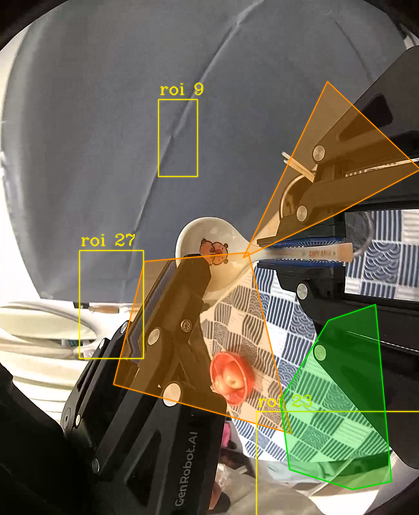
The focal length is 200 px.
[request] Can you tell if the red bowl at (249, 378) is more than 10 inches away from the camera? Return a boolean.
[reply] true
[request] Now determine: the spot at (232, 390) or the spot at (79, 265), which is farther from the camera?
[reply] The spot at (232, 390) is the farther one.
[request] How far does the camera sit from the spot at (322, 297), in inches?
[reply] 2.5 inches, roughly.
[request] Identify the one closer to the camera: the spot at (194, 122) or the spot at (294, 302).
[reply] The spot at (194, 122) is nearer.
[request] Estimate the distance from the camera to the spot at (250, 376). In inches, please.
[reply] 18.0 inches or so.
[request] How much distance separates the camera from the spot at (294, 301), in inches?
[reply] It's about 16.2 inches away.
